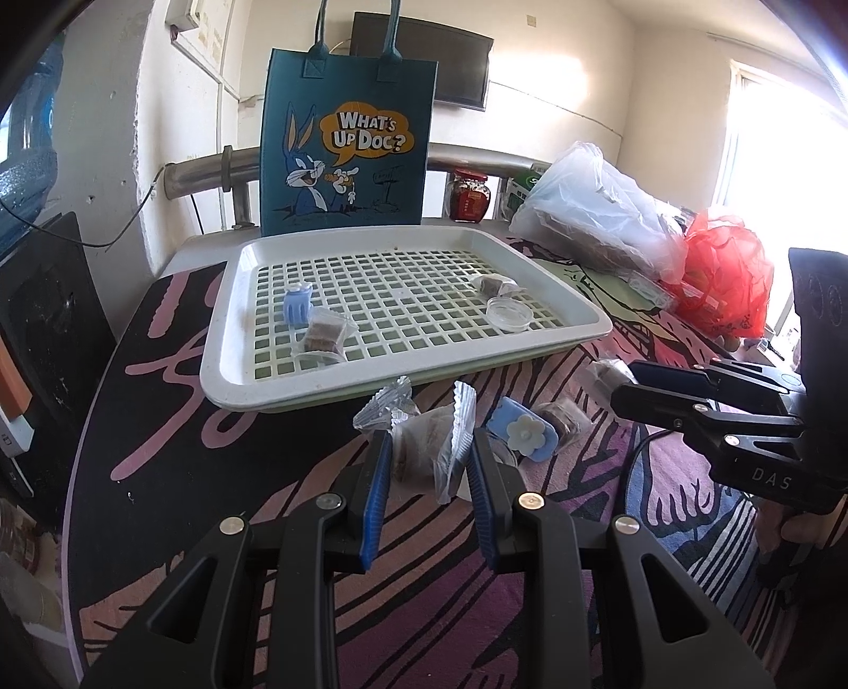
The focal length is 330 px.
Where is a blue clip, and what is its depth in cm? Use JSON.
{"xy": [522, 429], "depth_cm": 16.9}
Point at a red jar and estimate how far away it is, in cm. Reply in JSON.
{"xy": [469, 197], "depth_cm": 55.9}
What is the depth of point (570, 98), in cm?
150.8
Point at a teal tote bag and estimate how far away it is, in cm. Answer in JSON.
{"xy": [345, 125], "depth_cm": 38.0}
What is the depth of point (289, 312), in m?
0.224
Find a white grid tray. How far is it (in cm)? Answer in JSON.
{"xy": [411, 297], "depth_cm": 29.4}
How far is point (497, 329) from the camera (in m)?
0.266
